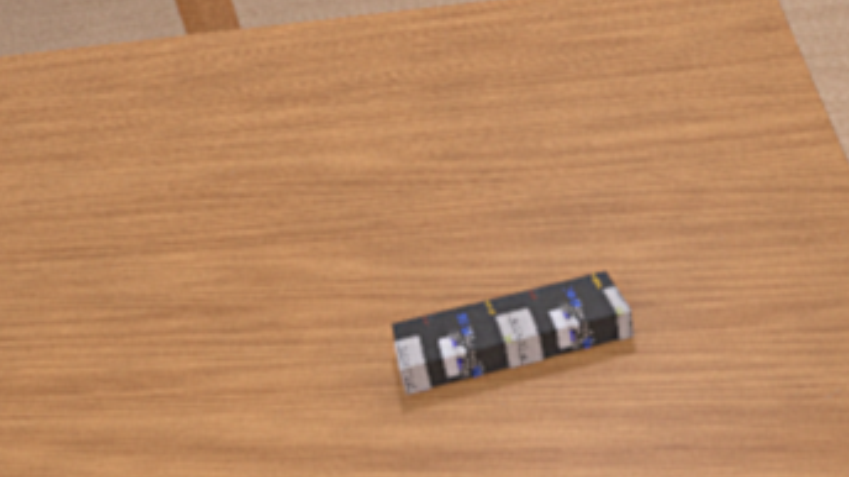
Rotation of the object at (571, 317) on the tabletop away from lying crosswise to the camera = 8 degrees
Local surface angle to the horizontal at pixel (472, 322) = 0 degrees
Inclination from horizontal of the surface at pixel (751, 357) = 0 degrees
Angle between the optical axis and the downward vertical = 61 degrees
